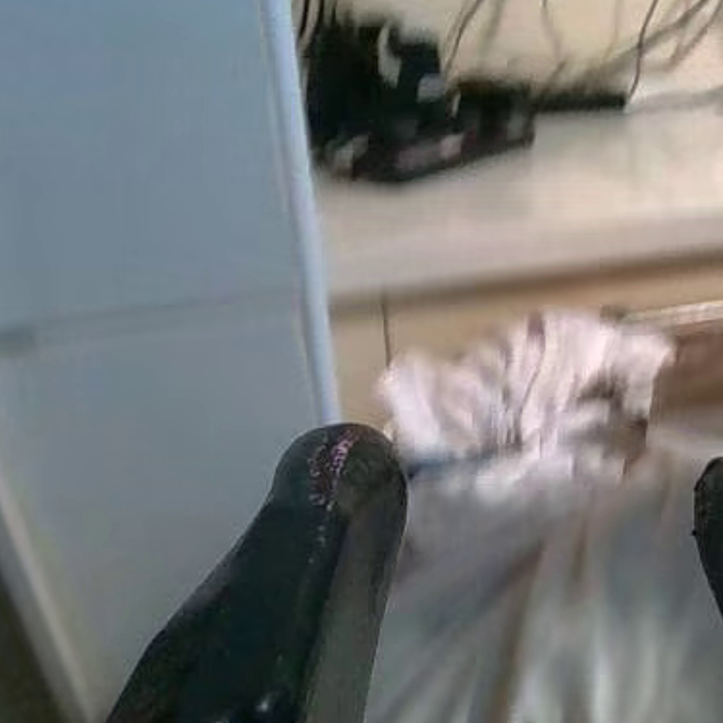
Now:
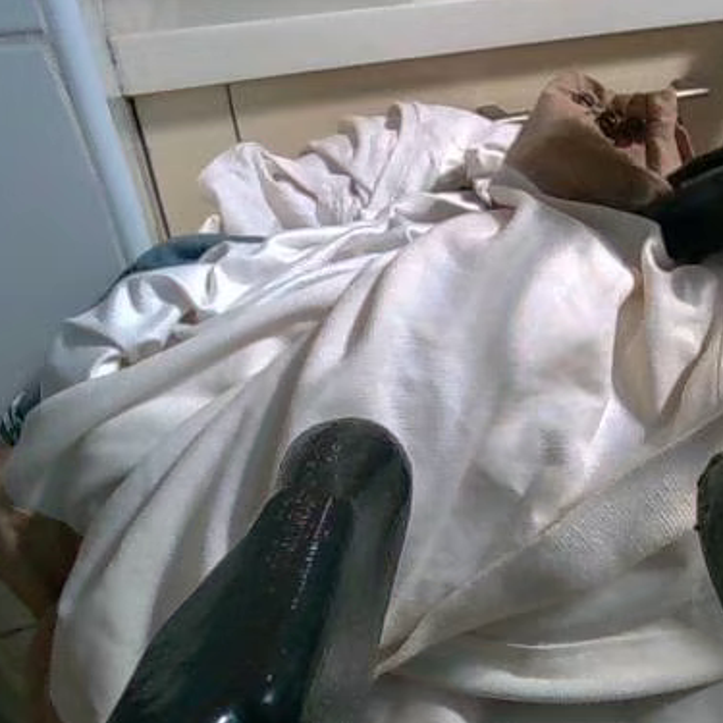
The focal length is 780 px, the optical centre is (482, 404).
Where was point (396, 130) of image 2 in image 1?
[541, 342]
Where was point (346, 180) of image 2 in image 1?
[499, 393]
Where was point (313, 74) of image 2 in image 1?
[456, 278]
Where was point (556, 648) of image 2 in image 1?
out of view
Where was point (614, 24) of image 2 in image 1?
out of view
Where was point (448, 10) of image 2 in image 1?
[580, 224]
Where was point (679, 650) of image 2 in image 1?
out of view
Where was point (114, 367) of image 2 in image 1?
hidden
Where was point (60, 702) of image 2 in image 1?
out of view
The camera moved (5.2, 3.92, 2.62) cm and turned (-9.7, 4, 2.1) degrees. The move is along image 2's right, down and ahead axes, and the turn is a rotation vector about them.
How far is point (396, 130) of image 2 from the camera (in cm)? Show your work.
Same point in image 1: (541, 342)
Lens distortion: small
Without the rotation = (541, 342) rotated by (9.7, -4, -2.1) degrees = (482, 205)
Shift in x = 482 - 396 = 86 px
Pixels from centre = 482 - 482 = 0 px
Depth = (focal length * move right - pixels from centre * move ahead) / shift = (780 * 5.2 - 0 * 2.62) / 86 = (4056 - 0) / 86 = 4056 / 86 = 47.2 cm
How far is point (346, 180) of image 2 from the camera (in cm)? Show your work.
Same point in image 1: (499, 393)
Lens distortion: small
Without the rotation = (499, 393) rotated by (9.7, -4, -2.1) degrees = (441, 260)
Shift in x = 441 - 346 = 95 px
Pixels from centre = 441 - 482 = -41 px
Depth = (focal length * move right - pixels from centre * move ahead) / shift = (780 * 5.2 - (-41) * 2.62) / 95 = (4056 - (-107.42)) / 95 = 4163.42 / 95 = 43.8 cm
